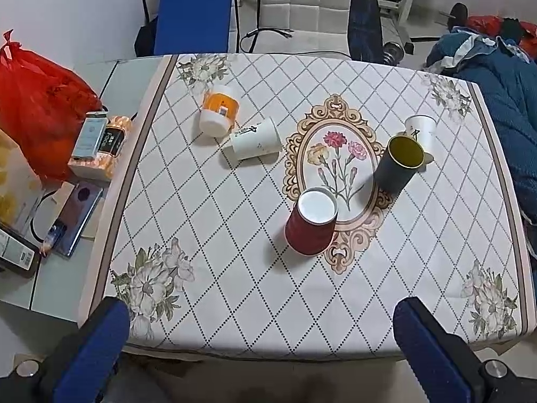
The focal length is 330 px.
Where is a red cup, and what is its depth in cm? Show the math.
Location: (309, 230)
Edges: (292, 211), (333, 231)
Apparent span = √((333 - 292)² + (231 - 211)²) = 46 px
Physical span ≈ 7.3 cm
Depth = focal length × physical span / apparent span = 330 × 7.3 / 46 = 52.4 cm
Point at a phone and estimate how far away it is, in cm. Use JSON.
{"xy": [63, 237], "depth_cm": 57.8}
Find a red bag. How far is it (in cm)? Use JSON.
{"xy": [39, 102], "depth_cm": 54.6}
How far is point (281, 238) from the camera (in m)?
0.584
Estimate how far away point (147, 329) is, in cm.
50.7
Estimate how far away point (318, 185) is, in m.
0.631
